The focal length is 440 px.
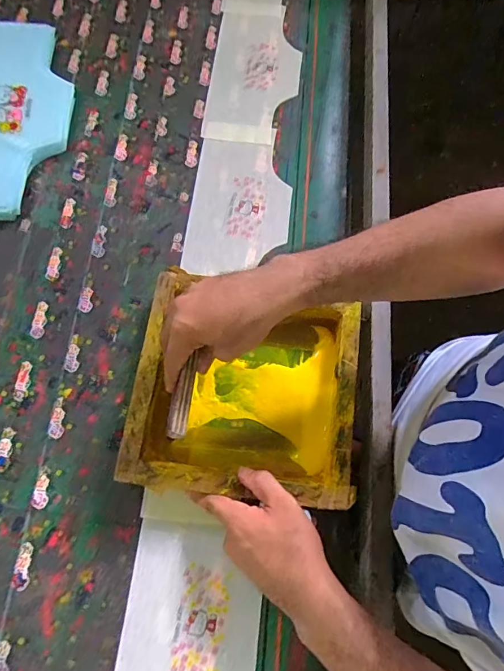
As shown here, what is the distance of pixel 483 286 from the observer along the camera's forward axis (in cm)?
38.5

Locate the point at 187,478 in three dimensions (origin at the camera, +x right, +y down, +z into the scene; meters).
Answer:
(-0.065, 0.149, 0.479)

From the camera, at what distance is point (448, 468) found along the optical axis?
0.346 meters

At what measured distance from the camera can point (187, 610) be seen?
1.584 feet

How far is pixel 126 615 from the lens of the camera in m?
0.483

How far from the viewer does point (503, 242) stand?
34.7 cm

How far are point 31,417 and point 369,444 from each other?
1.316ft

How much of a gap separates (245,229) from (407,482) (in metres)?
0.386

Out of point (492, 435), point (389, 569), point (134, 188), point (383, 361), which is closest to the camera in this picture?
point (492, 435)

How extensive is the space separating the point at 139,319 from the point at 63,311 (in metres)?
0.099

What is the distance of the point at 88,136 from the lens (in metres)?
0.666

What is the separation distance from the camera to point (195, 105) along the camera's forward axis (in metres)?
0.675

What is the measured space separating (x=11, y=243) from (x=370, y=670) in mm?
629

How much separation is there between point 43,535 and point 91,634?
0.111 metres

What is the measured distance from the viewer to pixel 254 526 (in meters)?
0.426

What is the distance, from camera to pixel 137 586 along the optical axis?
49.1cm

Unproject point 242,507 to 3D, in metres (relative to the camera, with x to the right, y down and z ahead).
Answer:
(-0.007, 0.169, 0.447)

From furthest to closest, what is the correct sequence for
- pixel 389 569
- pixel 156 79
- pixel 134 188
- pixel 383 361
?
1. pixel 156 79
2. pixel 134 188
3. pixel 383 361
4. pixel 389 569

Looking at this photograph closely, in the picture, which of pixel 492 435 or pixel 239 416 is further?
pixel 239 416

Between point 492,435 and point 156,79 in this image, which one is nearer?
point 492,435

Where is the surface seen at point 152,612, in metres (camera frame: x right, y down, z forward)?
(-0.099, 0.284, 0.481)

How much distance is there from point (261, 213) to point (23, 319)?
342 millimetres
